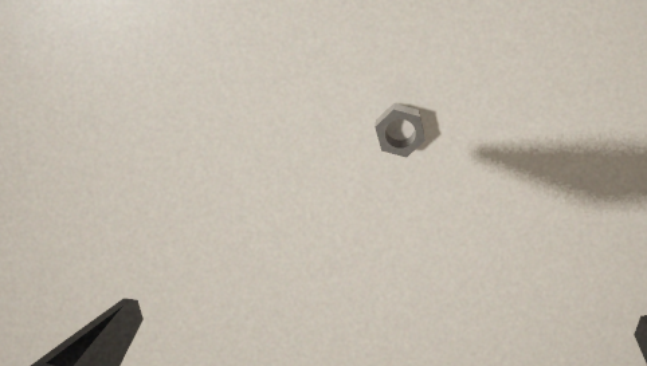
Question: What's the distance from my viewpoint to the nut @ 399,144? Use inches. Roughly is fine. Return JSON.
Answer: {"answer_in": 7}

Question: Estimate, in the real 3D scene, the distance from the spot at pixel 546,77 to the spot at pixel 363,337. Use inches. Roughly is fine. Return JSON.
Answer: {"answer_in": 6}

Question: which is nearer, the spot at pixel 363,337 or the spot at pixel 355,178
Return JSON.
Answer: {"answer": "spot at pixel 355,178"}

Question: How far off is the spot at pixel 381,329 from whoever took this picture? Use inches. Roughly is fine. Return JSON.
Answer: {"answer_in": 9}

